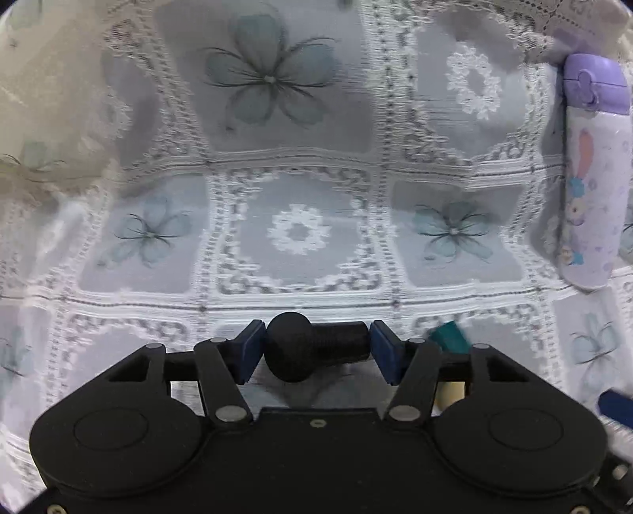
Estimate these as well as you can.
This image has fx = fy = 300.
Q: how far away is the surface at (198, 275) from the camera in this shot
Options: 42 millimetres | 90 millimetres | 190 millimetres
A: 190 millimetres
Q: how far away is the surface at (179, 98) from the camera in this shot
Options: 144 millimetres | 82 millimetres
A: 144 millimetres
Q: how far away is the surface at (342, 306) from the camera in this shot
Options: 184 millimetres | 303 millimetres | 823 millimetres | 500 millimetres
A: 184 millimetres
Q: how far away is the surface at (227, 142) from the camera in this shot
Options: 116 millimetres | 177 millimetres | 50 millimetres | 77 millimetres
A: 177 millimetres
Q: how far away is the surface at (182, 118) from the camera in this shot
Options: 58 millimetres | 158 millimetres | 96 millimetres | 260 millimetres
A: 158 millimetres
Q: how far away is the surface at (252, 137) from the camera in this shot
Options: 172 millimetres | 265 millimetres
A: 172 millimetres
